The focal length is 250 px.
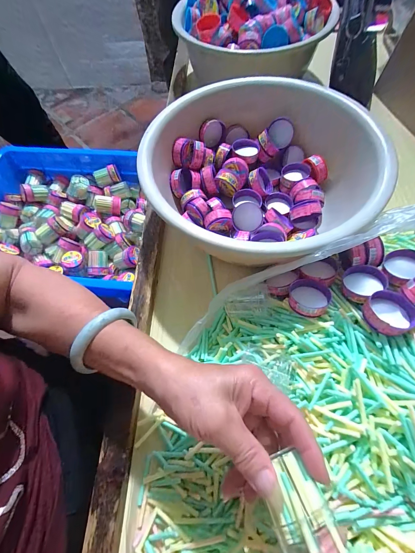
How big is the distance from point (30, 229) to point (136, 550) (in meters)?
0.58

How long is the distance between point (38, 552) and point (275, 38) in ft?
2.25

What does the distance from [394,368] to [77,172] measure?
2.537 feet

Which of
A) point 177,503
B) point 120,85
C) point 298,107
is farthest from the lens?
point 120,85

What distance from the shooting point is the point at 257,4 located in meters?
0.43

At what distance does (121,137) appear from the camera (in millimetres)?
1592

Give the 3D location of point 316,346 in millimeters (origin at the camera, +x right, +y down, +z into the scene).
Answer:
(113, 73, 262)

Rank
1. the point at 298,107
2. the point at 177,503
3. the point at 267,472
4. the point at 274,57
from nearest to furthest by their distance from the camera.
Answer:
the point at 267,472 < the point at 177,503 < the point at 298,107 < the point at 274,57

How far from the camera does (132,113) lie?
5.581 feet

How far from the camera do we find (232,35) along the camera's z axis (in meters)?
0.45

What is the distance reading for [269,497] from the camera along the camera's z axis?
0.16 metres

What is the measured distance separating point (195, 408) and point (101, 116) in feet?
6.76

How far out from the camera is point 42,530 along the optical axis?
20.1cm

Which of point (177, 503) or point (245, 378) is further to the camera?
point (177, 503)

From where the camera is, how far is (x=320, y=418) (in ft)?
0.78

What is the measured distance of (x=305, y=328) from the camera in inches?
10.74

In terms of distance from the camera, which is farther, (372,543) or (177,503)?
(177,503)

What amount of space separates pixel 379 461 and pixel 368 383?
6.1 centimetres

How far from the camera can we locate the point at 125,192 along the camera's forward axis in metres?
0.62

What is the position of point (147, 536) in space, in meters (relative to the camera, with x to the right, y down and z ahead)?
(-0.057, 0.248, 0.240)

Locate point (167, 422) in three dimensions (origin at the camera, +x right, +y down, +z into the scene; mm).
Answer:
(-45, 164, 283)

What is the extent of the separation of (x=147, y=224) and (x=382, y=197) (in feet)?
0.99

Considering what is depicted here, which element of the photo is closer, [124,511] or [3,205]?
[124,511]
